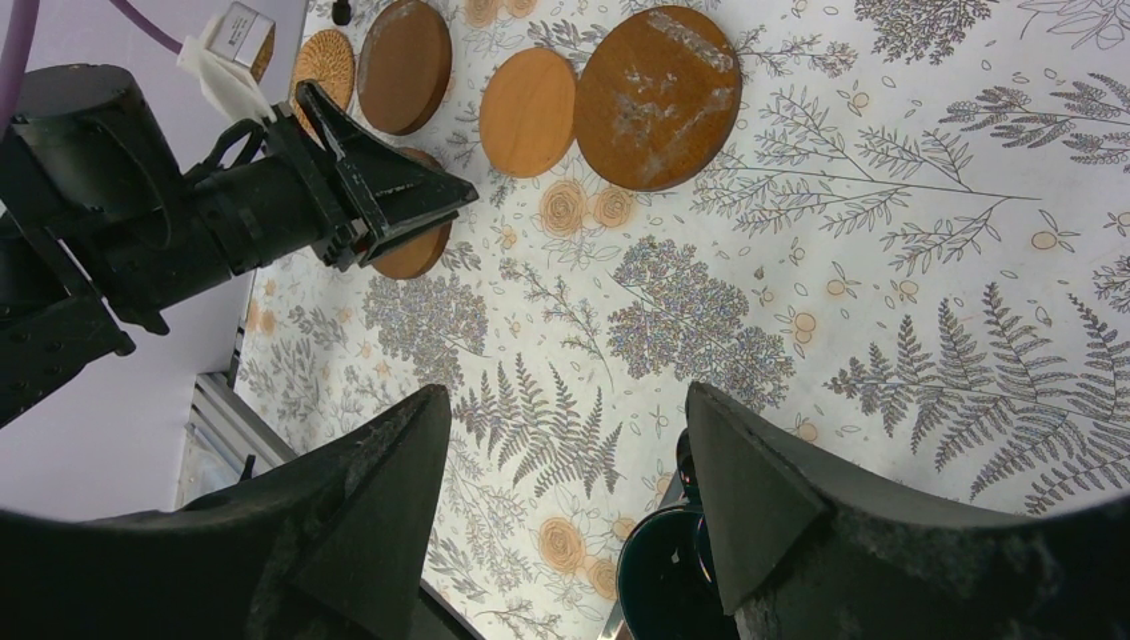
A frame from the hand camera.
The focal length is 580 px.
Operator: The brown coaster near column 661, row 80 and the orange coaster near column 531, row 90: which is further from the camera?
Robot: Looks like the orange coaster.
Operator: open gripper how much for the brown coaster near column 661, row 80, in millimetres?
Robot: Probably around 107 millimetres.
